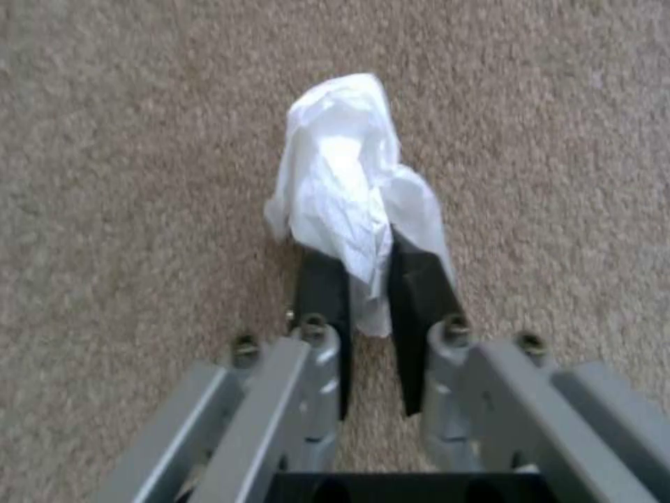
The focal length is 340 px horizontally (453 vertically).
**What's the distance to pixel (155, 63) from the camera position?**
12.2 centimeters

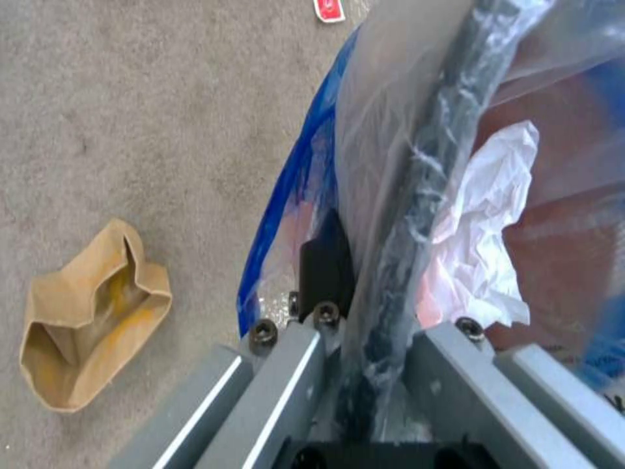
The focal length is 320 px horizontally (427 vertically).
**What's the distance to pixel (68, 168) from the camera position?**
40.0 centimeters

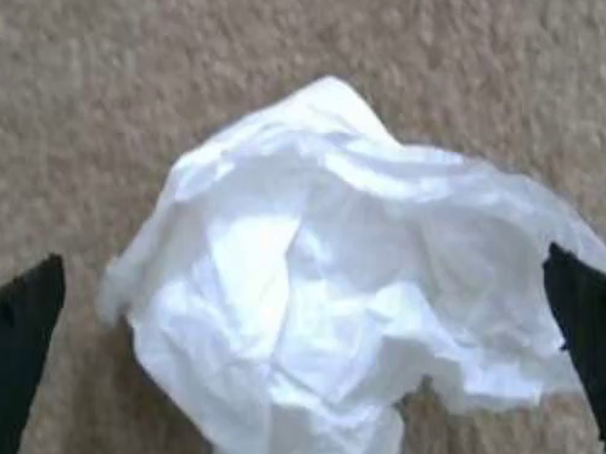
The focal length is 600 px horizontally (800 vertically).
**What's the distance to pixel (274, 66) from the camera position?**
14.7 centimeters

